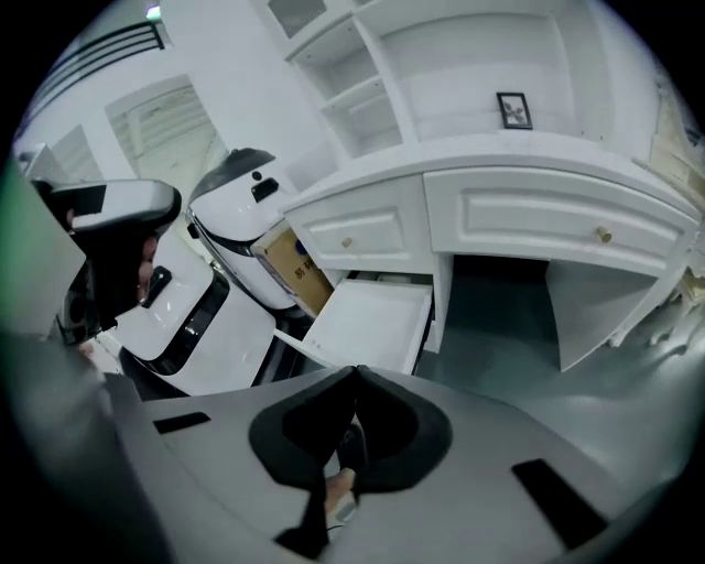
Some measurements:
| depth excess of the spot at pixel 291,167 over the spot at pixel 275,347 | 5.5in |
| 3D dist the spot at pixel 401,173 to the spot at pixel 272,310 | 43.5in |
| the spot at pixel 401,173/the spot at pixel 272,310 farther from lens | The spot at pixel 272,310 |
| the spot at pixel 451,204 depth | 9.2in |
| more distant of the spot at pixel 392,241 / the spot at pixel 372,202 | The spot at pixel 392,241 |
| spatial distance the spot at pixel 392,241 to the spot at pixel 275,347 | 33.0in |
